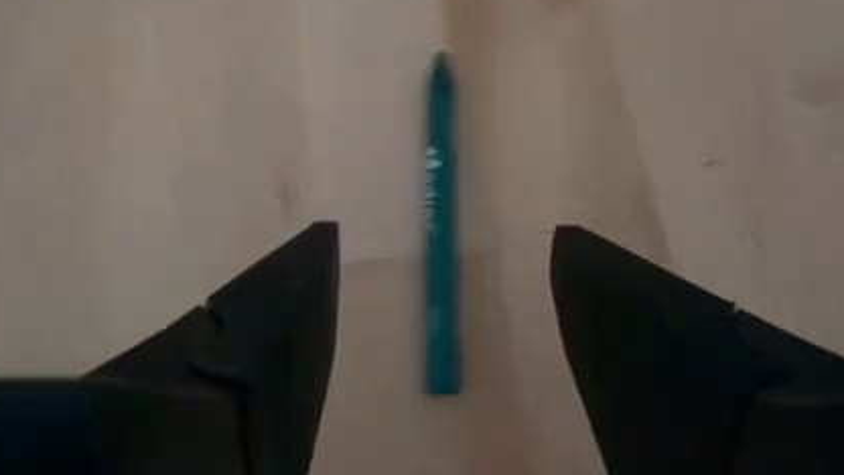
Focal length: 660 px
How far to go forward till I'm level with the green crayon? Roughly 55 millimetres
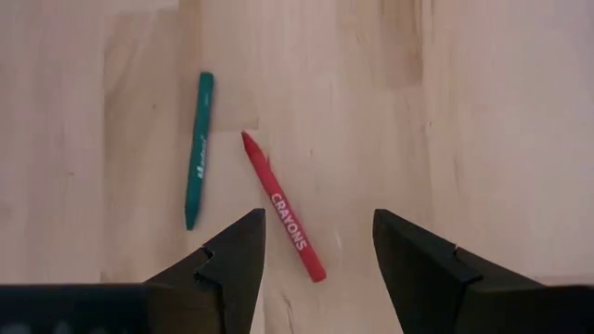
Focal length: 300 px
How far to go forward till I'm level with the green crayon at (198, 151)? Roughly 63 millimetres
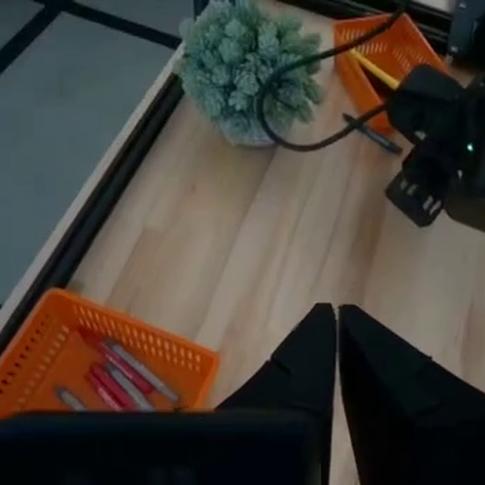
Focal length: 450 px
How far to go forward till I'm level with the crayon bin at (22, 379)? Roughly 204 millimetres
